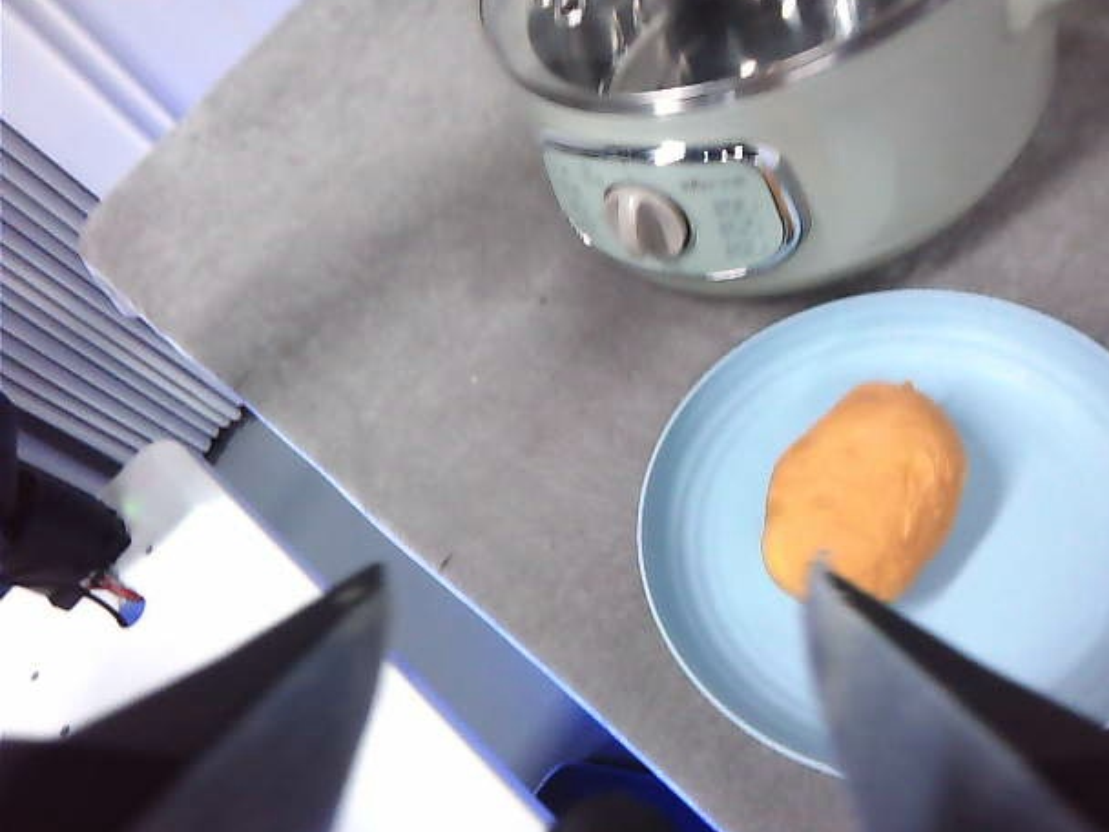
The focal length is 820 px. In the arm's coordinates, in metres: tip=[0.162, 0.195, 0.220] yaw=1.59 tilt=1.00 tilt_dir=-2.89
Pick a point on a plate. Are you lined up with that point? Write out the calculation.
Plate: at (1075, 592)
Going straight down, the gripper lands at: (786, 805)
Error right in the image: about 0.111 m
Error up in the image: about 0.064 m
Image right, in the arm's axes = (cos(yaw), sin(yaw)) = (cos(1.59), sin(1.59)) = (-0.019, 1.000)
Image up, in the arm's axes = (-sin(yaw), cos(yaw)) = (-1.000, -0.019)
Move = error right * image right + error up * image up = 0.111 * (-0.019, 1.000) + 0.064 * (-1.000, -0.019) = (-0.066, 0.110) m
New position = tip + move = (0.162, 0.195) + (-0.066, 0.110) = (0.096, 0.305) m
Length of the move = sqrt((-0.066)^2 + 0.110^2) = 0.128 m
Lined up (within 0.02 m)? 0.128 >= 0.02, so no
